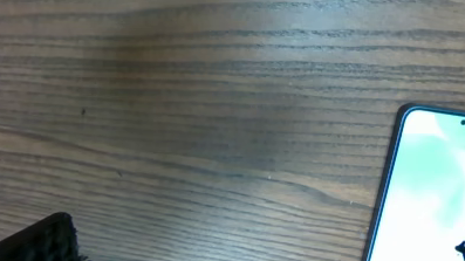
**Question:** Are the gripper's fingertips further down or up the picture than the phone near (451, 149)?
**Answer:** Down

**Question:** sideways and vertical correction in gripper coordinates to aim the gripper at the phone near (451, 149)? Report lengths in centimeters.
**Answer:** Right: 11 centimeters / down: 5 centimeters

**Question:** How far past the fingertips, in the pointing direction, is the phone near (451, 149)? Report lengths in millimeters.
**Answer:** About 122 millimeters

